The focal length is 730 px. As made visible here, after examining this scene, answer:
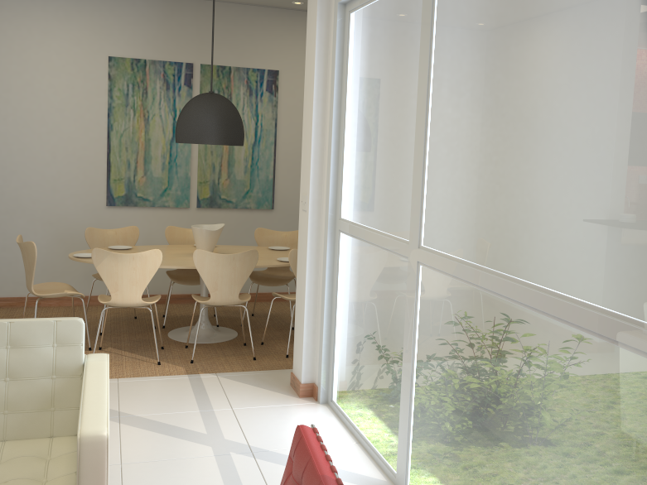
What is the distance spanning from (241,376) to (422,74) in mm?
2936

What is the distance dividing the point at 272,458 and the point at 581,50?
2.78 m

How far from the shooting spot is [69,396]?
3227mm

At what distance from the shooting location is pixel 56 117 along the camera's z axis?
736cm

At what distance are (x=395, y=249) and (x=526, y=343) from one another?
1.29 metres

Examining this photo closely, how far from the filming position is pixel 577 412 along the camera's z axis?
234 cm

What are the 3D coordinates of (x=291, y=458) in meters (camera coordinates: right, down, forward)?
(-0.10, 0.71, 2.43)

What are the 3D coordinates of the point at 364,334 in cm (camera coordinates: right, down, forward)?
(24, 54, 433)

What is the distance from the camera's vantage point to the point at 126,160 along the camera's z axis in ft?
24.8

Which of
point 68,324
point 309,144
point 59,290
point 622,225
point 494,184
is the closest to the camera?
point 622,225

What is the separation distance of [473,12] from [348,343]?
231cm

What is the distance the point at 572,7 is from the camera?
236 centimetres

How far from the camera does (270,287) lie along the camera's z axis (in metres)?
8.20

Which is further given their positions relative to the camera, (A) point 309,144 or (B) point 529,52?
(A) point 309,144

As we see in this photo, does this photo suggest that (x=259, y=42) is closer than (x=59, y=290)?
No

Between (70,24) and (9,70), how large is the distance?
73 cm

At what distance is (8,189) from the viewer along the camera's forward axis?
7.33m

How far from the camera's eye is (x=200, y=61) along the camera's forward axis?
25.1 feet

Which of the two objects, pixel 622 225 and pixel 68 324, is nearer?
pixel 622 225

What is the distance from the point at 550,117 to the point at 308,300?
9.26 ft

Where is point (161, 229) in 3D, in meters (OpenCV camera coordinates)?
(-1.70, -0.14, 7.78)

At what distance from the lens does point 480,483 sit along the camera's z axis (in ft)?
9.74

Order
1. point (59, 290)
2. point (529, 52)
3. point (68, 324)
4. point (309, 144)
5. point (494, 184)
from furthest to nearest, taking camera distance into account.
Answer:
point (59, 290) > point (309, 144) > point (68, 324) > point (494, 184) > point (529, 52)
